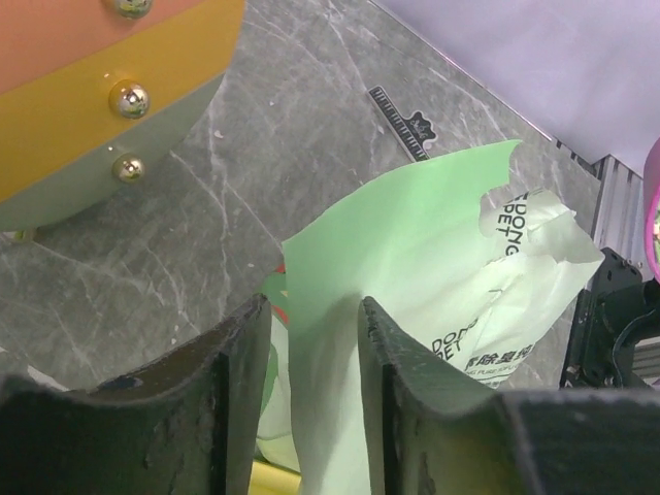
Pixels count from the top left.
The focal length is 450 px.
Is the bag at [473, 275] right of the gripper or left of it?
right
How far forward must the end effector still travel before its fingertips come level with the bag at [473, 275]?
about 24 mm
